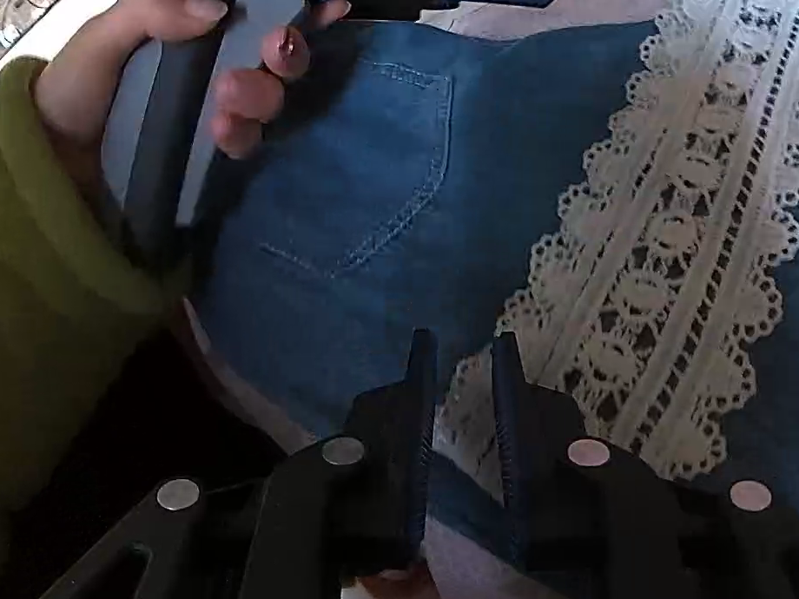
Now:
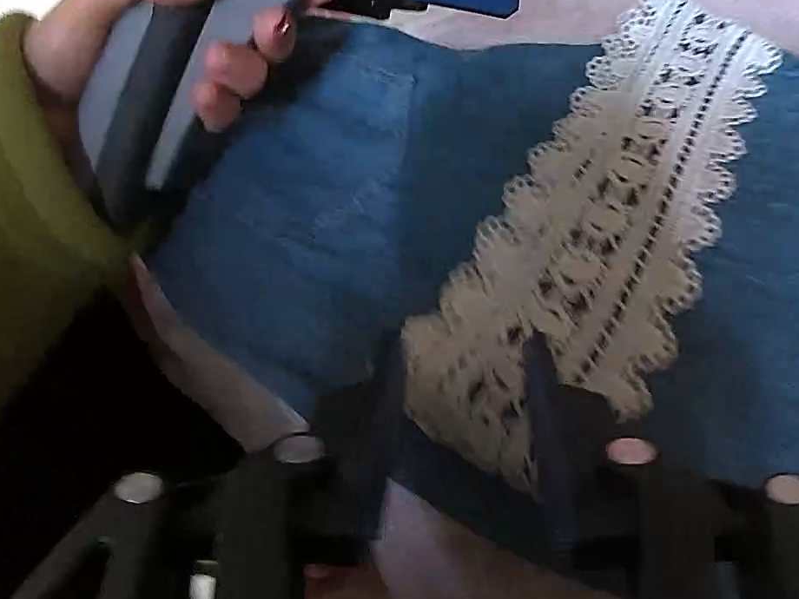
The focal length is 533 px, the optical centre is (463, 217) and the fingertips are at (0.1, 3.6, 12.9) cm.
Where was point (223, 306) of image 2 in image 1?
[270, 346]
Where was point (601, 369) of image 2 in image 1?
[669, 413]
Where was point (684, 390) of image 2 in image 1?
[767, 434]
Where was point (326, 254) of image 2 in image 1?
[368, 283]
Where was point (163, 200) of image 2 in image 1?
[195, 237]
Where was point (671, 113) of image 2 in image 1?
[739, 99]
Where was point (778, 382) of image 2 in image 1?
out of view
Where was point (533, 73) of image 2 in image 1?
[582, 61]
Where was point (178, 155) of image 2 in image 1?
[203, 190]
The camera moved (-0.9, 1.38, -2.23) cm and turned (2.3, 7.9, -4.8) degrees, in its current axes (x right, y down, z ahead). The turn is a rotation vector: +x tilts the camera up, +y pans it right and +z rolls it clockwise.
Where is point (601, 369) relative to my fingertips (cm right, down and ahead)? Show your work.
Match in image 1: (669, 413)
Lens distortion: too large to triangulate
Depth by eye ≈ 14.7 cm
Right of the camera ≈ 4.0 cm
Down from the camera ≈ 4.4 cm
From the fingertips = (right, down, depth) - fingertips = (4.0, 4.4, 14.7) - (0.1, 3.6, 12.9) = (3.9, 0.8, 1.8) cm
Between the fingers? no
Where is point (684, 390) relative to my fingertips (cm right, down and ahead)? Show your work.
Match in image 1: (767, 434)
Lens distortion: too large to triangulate
Depth by eye ≈ 13.7 cm
Right of the camera ≈ 6.3 cm
Down from the camera ≈ 4.9 cm
From the fingertips = (right, down, depth) - fingertips = (6.3, 4.9, 13.7) - (0.1, 3.6, 12.9) = (6.2, 1.3, 0.8) cm
Between the fingers? no
